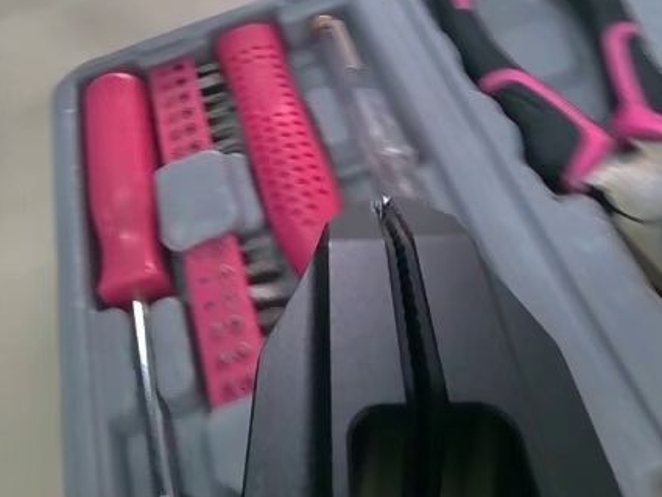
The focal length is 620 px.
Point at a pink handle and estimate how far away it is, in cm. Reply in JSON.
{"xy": [299, 193], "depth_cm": 17.6}
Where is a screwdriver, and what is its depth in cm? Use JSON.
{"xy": [120, 156], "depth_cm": 19.9}
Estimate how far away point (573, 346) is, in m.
0.143
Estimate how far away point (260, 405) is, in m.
0.061
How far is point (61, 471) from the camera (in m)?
0.158
